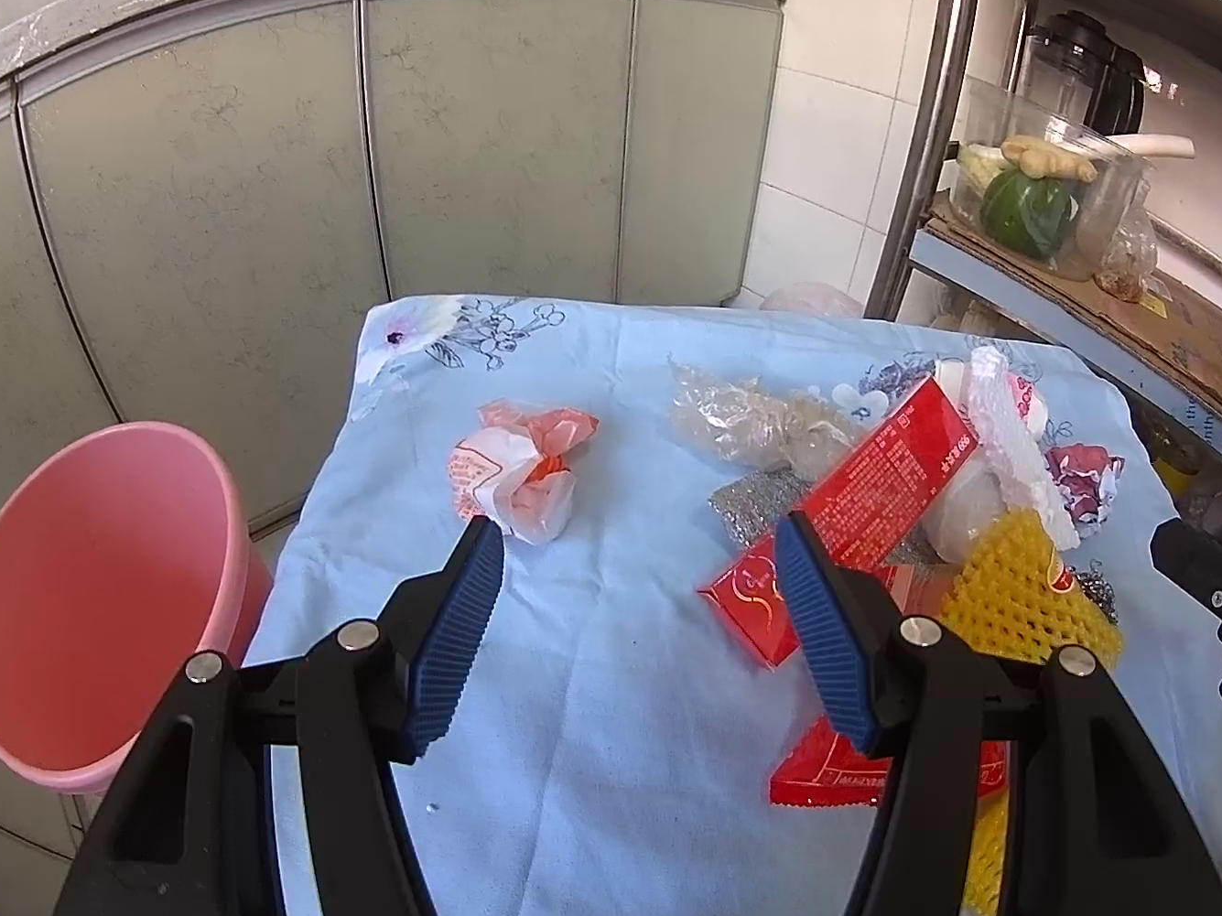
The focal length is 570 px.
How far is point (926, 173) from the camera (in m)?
0.484
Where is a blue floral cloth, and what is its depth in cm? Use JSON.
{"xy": [588, 803], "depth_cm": 14.8}
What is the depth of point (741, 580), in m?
0.185
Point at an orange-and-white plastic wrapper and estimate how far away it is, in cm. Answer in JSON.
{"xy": [506, 473], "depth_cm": 20.6}
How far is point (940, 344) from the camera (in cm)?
35.8
